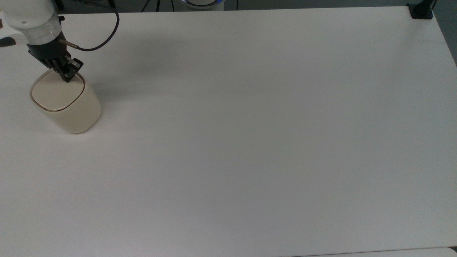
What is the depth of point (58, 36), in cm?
65.4
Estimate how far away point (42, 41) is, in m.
0.621
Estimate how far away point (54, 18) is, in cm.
61.3
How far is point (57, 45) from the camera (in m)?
0.660
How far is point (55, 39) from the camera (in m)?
0.660
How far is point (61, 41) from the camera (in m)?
0.667
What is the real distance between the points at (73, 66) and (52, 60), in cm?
4.4
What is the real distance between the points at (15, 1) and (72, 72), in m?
0.225
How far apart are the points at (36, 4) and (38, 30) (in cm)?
5.5
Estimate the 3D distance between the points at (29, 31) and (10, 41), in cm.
5.0
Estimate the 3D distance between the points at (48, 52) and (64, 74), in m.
0.110
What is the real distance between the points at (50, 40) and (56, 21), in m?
0.045
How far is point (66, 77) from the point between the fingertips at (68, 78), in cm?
2.1
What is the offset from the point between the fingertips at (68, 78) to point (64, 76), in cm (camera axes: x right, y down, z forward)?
0.6, 0.0, -3.1
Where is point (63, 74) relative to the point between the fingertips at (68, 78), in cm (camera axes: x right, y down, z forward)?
0.5, -0.3, -3.6
